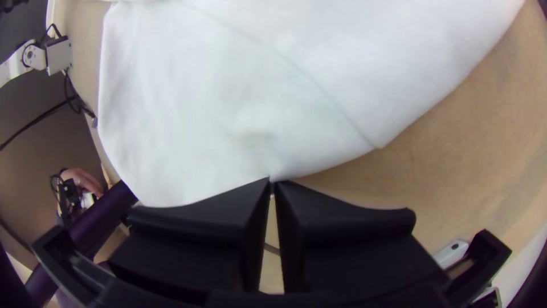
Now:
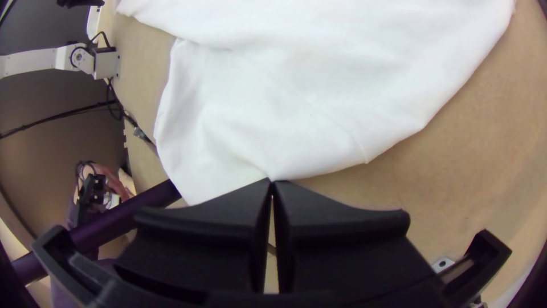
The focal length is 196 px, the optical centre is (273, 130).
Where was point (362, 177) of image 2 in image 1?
[366, 157]
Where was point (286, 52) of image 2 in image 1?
out of view
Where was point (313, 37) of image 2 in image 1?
out of view
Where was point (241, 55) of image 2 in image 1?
out of view
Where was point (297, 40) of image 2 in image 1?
out of view
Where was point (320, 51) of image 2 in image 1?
out of view
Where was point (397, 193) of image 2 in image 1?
[413, 176]
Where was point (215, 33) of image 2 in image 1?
out of view
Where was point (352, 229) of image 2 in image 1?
on the gripper
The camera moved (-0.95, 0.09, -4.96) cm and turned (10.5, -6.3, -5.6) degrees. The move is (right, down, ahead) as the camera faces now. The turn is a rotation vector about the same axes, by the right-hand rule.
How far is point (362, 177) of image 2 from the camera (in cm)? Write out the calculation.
Match in image 1: (366, 157)
Lens distortion: too large to triangulate
Depth ≈ 13.4 cm
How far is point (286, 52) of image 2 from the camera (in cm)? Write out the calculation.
Match in image 1: out of view, so can't triangulate
Depth ≈ 12.3 cm
